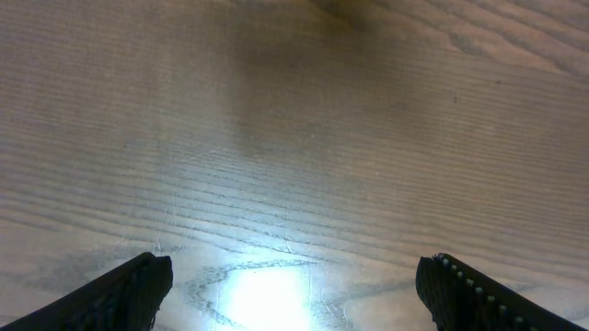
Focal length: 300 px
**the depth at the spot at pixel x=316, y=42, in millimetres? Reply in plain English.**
It's 218 millimetres away.

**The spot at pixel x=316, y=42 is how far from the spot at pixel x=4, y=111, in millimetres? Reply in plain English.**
Around 221 millimetres, point to point.

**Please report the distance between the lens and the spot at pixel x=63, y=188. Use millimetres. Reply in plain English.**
Around 212 millimetres.

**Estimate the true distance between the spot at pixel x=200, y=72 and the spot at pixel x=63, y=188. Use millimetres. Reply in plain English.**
approx 128 millimetres

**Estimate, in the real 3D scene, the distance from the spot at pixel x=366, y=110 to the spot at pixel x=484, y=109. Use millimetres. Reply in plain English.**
Estimated: 97 millimetres.

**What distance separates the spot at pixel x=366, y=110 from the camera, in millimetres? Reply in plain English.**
About 227 millimetres.

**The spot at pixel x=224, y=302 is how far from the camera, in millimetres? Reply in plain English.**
233 millimetres or so.

